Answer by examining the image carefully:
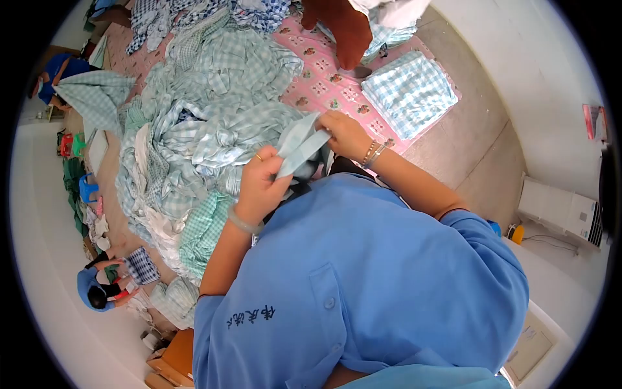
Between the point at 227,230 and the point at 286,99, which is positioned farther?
the point at 286,99

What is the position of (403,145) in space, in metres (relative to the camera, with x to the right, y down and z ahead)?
(0.624, -0.345, 1.252)

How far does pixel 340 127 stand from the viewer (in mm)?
346

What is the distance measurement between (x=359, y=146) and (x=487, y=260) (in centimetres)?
28.0

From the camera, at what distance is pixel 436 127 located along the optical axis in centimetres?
148.0

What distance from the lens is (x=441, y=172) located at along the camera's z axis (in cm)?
149.3

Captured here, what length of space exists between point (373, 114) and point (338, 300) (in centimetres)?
131.7

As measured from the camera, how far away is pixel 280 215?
0.370 meters

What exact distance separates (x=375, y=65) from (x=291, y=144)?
1.413 m

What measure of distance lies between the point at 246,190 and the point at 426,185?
30.3cm

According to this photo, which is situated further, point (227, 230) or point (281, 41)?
point (281, 41)

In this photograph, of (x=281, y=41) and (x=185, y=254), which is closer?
(x=185, y=254)

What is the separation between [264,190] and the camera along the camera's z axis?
0.881 ft

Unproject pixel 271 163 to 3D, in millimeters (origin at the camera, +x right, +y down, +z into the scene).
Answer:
(-59, -43, 271)

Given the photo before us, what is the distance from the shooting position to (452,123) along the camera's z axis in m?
1.456

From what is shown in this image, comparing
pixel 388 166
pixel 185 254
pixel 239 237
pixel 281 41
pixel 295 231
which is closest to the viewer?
pixel 295 231

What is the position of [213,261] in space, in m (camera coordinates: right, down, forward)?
(-0.175, 0.116, 0.301)

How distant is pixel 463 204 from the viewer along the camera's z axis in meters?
1.467

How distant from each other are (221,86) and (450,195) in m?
1.428

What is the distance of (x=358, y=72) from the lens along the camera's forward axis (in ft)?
3.840

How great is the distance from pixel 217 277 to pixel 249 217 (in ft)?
0.413

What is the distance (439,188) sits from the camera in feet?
1.024

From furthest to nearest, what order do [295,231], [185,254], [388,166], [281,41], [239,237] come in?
[281,41] > [185,254] > [388,166] > [239,237] > [295,231]
